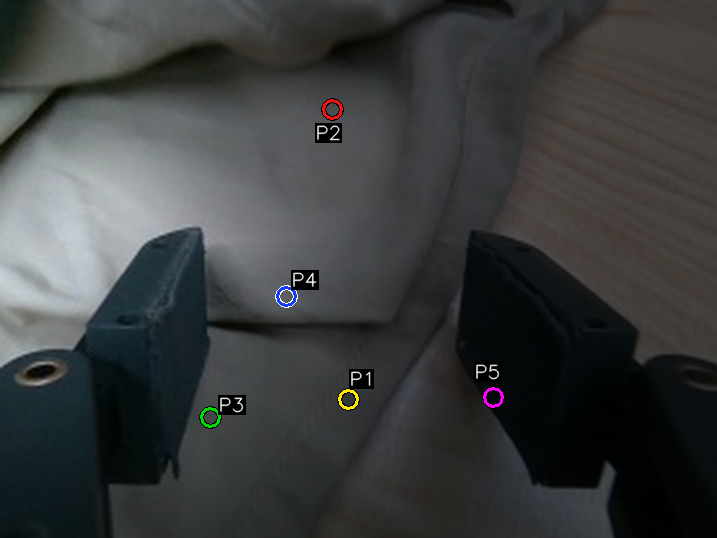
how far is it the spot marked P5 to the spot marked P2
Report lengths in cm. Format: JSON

{"estimate_cm": 6.9}

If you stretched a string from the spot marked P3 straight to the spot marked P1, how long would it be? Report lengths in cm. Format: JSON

{"estimate_cm": 2.2}

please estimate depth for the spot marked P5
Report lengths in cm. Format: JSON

{"estimate_cm": 9.0}

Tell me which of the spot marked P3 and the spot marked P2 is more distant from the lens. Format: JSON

{"estimate": "spot marked P2"}

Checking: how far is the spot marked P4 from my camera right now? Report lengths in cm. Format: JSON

{"estimate_cm": 9.6}

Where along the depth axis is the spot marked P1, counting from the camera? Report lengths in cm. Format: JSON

{"estimate_cm": 9.1}

